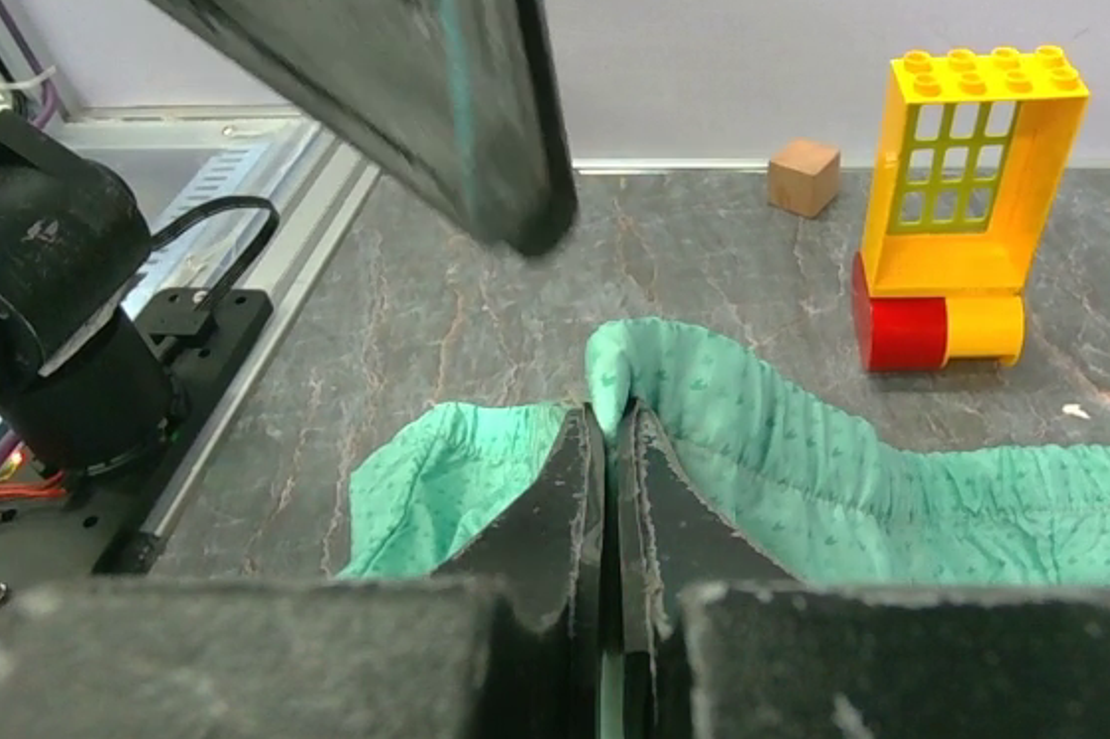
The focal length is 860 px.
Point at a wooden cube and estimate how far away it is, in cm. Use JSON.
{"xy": [805, 163], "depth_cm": 46.9}
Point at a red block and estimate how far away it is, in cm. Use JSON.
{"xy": [898, 321], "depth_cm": 36.9}
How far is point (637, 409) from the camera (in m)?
0.140
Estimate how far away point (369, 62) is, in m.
0.120
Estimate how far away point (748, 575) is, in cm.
7.9
